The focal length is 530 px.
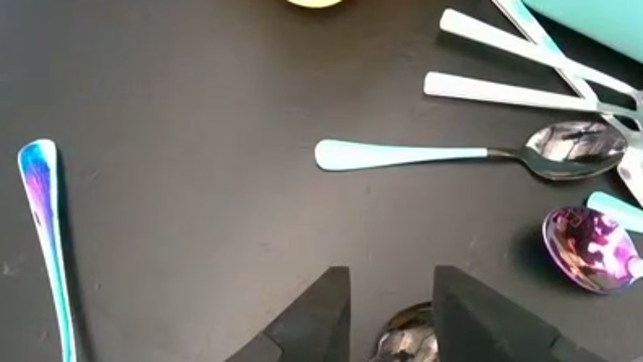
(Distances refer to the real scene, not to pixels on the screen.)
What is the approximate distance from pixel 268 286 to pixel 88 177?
0.118m

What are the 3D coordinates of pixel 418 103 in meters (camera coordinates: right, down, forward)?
(0.057, -0.046, 0.310)

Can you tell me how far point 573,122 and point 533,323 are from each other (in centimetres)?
24.7

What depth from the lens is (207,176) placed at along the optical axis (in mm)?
296

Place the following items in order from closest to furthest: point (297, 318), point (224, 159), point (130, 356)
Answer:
point (297, 318)
point (130, 356)
point (224, 159)

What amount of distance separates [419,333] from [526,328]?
19.3 cm

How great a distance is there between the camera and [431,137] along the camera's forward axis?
30.3cm

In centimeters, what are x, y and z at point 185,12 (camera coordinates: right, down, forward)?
(-8.4, -10.4, 33.0)

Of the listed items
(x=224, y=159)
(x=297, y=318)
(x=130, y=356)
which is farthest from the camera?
(x=224, y=159)

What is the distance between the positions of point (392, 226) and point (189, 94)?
0.141 meters

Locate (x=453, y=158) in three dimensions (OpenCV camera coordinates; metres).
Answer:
(0.076, -0.013, 0.298)

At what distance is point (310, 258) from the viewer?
28.0 cm

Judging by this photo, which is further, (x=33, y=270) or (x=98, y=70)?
(x=98, y=70)

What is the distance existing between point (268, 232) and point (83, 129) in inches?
4.86

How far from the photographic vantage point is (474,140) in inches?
11.90

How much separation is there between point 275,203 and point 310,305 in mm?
208

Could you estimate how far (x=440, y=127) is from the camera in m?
0.305

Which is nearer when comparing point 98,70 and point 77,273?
point 77,273

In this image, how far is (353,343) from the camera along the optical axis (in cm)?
26.6

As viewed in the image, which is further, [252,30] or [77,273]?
[252,30]

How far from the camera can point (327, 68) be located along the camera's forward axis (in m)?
0.317

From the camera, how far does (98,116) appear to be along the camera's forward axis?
1.009 feet

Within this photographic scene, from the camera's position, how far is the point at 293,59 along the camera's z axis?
32.0cm
